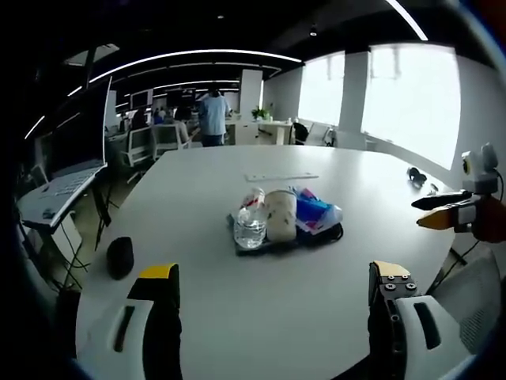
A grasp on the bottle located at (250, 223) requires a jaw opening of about 6 cm.
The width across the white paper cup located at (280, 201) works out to 5 cm.
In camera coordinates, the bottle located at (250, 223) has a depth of 31 cm.
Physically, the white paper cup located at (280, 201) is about 9 cm in length.
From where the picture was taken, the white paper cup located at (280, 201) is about 31 cm away.
